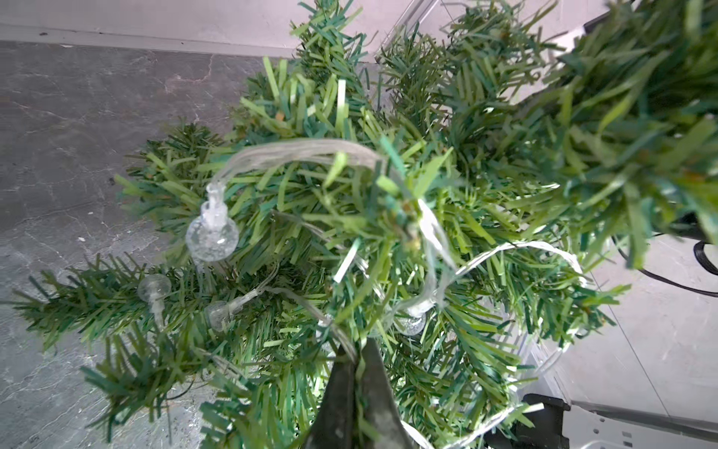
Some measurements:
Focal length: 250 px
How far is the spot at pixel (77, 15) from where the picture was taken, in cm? 31.7 cm
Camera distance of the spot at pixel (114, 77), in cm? 32.0 cm
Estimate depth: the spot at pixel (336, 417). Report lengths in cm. 6.3 cm
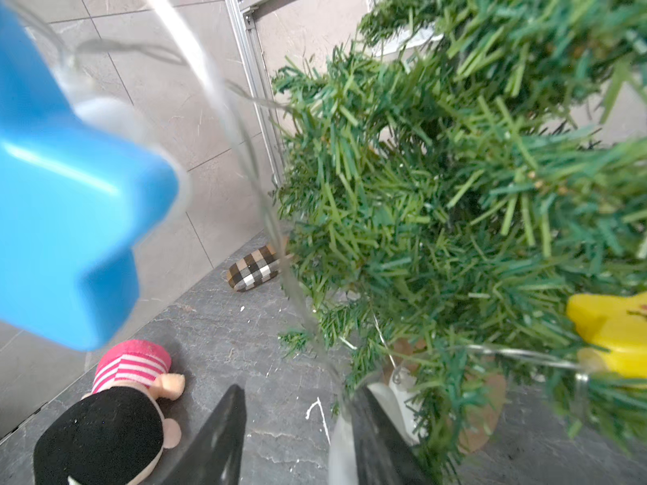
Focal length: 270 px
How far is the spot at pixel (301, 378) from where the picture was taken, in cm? 34.0 cm
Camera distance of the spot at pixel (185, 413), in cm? 33.0 cm
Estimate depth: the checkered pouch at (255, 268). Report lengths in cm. 47.5 cm
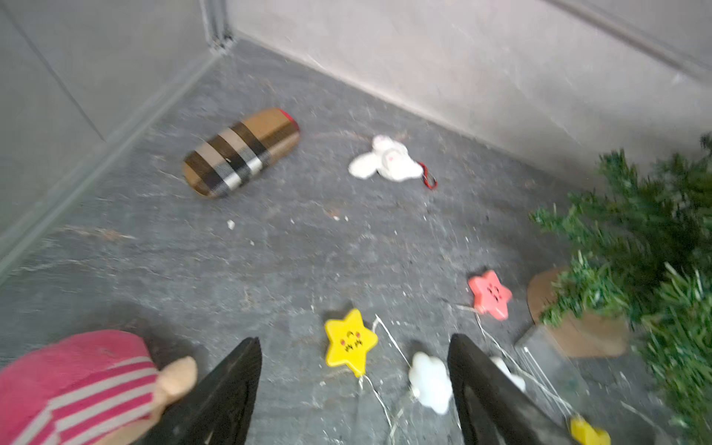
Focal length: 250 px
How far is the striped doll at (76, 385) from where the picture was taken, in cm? 15.7 cm
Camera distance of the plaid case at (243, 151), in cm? 30.7 cm
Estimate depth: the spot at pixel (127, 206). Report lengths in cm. 27.8 cm
